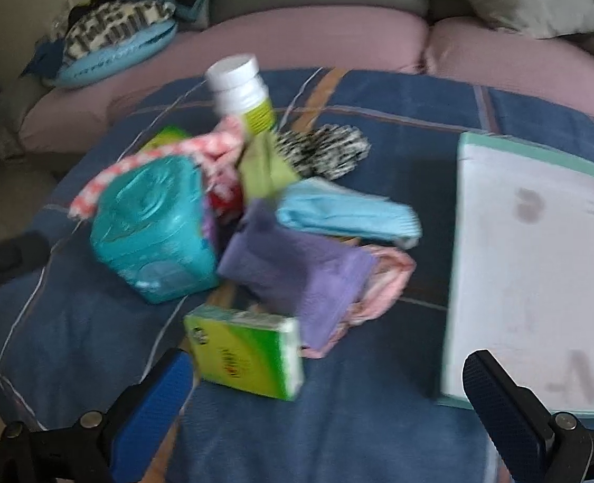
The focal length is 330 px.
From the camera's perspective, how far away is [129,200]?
7.04 inches

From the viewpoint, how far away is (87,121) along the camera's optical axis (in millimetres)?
752

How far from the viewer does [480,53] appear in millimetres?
460

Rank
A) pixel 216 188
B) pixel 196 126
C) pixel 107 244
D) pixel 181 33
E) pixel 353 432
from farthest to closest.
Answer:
pixel 181 33 → pixel 196 126 → pixel 216 188 → pixel 107 244 → pixel 353 432

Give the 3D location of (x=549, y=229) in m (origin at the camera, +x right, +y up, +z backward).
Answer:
(0.207, 0.013, -0.208)

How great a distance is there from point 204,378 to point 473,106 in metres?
0.40

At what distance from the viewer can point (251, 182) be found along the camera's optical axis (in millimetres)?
235

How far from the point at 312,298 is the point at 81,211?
17.2 centimetres

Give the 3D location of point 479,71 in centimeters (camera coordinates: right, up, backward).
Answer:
(29.5, 28.9, -42.5)

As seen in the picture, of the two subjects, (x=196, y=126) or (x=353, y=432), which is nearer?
(x=353, y=432)

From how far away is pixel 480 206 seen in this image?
0.23 m

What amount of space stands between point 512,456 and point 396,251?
124 millimetres

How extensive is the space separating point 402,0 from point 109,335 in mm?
1053

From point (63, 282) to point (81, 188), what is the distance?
0.447 feet

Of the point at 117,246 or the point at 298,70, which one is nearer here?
the point at 117,246

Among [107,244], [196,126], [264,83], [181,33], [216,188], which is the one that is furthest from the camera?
[181,33]

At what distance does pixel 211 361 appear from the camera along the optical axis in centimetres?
16.6

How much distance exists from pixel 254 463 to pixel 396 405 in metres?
0.09

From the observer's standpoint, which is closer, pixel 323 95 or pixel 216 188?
pixel 216 188

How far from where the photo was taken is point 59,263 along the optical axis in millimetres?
260

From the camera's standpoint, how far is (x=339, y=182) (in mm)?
270

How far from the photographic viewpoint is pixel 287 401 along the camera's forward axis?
167mm

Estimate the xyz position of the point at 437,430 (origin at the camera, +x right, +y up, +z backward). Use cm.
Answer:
(7.5, -10.3, -14.3)
